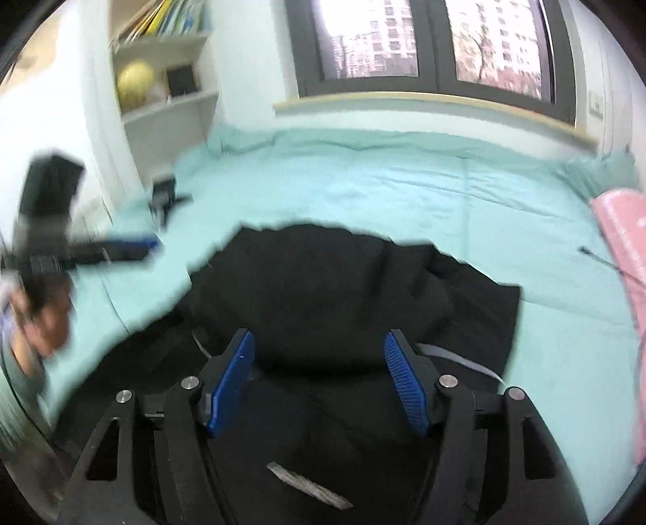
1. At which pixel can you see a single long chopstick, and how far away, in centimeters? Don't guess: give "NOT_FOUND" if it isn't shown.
NOT_FOUND
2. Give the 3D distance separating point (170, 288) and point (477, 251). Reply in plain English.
A string stretched from point (170, 288) to point (477, 251) would measure 56.7 cm.
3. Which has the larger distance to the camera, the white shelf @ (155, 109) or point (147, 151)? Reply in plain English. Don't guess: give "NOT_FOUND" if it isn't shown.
Of the white shelf @ (155, 109) and point (147, 151), the more distant from the viewpoint is point (147, 151).
